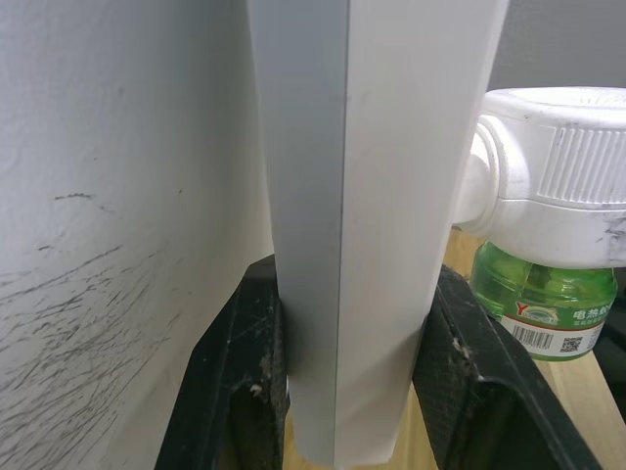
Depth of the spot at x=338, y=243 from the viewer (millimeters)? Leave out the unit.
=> 60
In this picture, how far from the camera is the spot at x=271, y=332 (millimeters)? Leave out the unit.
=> 63
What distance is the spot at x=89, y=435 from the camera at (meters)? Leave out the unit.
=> 0.085
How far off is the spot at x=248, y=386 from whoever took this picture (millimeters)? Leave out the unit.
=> 57
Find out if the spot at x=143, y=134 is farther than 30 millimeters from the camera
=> yes
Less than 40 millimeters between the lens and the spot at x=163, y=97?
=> no
